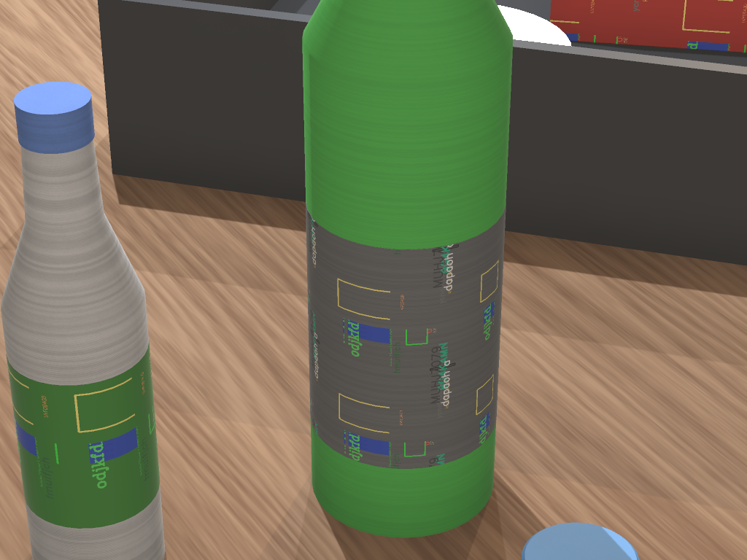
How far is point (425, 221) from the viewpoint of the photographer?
74.5cm

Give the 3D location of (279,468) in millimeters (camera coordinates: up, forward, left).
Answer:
(-92, 877, 46)

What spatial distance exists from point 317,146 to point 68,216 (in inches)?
4.30

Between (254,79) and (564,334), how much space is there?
249 mm

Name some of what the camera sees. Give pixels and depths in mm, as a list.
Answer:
- bottle [78, 349]: 727 mm

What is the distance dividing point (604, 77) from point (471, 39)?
0.30 meters

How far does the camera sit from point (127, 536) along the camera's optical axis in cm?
78.5

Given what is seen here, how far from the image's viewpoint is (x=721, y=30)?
128.6cm

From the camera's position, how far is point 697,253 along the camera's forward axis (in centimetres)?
104.7

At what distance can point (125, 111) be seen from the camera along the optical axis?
111.2 cm

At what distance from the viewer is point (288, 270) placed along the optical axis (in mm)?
1038

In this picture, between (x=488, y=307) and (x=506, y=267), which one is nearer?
(x=488, y=307)

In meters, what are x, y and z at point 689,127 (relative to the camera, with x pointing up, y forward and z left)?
(0.086, 1.009, -0.178)

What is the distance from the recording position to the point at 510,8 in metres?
1.32

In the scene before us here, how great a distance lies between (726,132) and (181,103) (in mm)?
330

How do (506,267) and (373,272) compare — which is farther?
(506,267)

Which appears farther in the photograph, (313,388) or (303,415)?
(303,415)

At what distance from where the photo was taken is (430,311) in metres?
0.77
